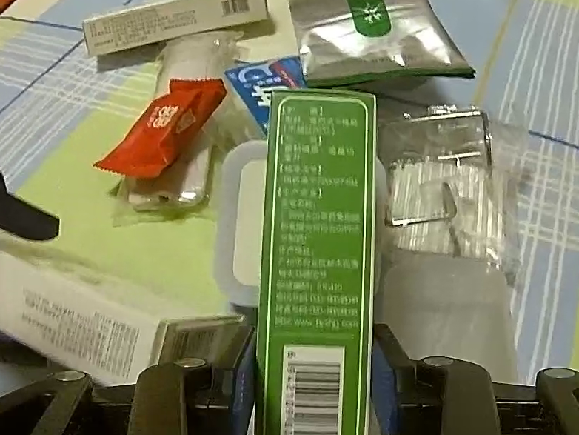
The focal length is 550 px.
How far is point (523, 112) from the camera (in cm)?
31.3
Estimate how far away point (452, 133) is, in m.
0.261
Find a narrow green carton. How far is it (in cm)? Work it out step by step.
Position in the image: (318, 276)
Edges: (259, 288), (374, 294)
Apparent size = sqrt((374 - 259)^2 + (294 - 288)^2) = 115 px
Real size: about 2.6 cm
Distance = focal length * real size / apparent size = 550 * 2.6 / 115 = 12.4 cm
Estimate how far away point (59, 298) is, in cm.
15.3
